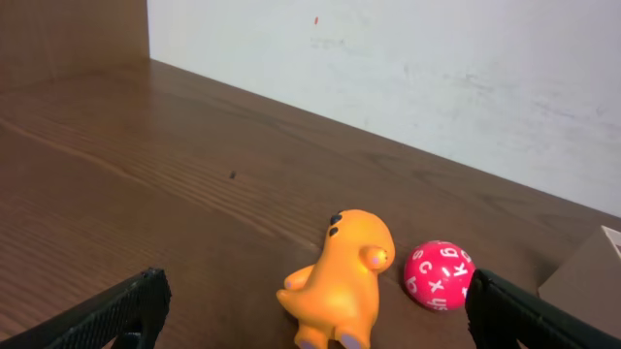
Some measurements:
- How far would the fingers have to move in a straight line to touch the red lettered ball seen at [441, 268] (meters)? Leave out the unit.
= 0.23
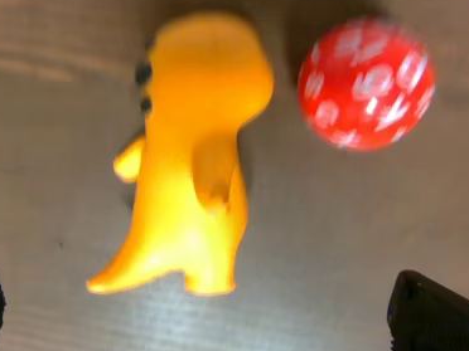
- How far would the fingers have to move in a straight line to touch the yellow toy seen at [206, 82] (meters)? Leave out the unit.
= 0.11
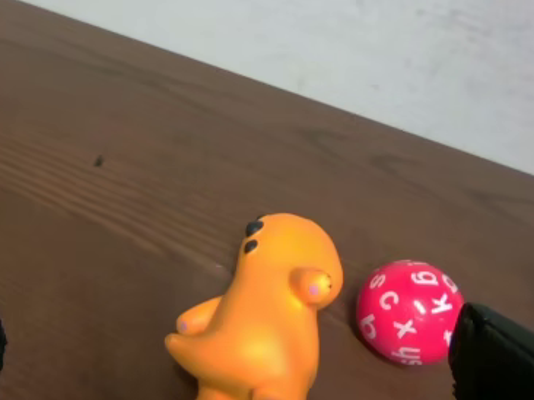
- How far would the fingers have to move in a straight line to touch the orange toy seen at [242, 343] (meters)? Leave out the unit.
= 0.14
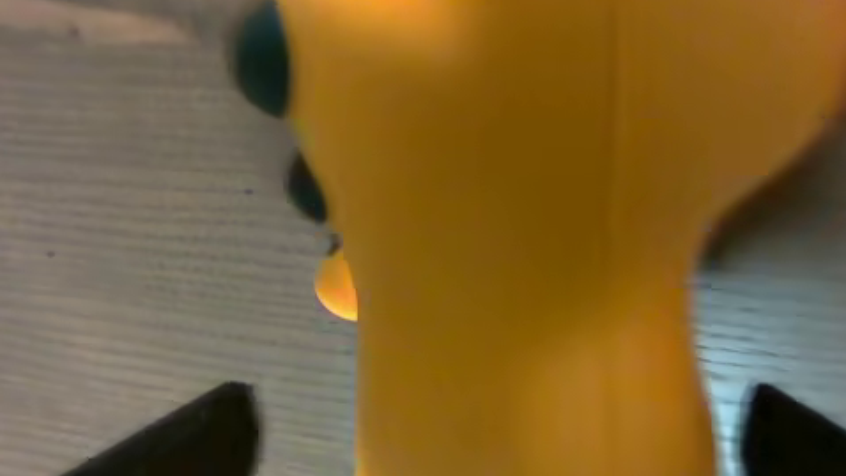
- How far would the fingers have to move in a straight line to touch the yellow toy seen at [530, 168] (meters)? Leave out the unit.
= 0.05
